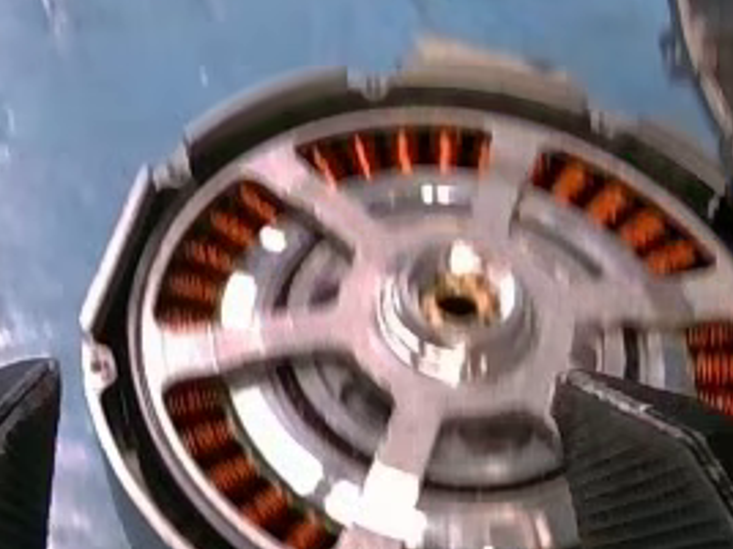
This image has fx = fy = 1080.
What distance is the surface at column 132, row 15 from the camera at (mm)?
Roughly 226 millimeters from the viewpoint.
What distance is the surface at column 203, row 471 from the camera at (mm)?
Roughly 126 millimeters from the viewpoint.
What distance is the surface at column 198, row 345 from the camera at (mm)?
Roughly 134 millimeters from the viewpoint.
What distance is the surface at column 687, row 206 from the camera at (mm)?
Roughly 156 millimeters from the viewpoint.
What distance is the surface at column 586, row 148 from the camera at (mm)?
Roughly 159 millimeters from the viewpoint.
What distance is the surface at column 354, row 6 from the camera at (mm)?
Roughly 234 millimeters from the viewpoint.
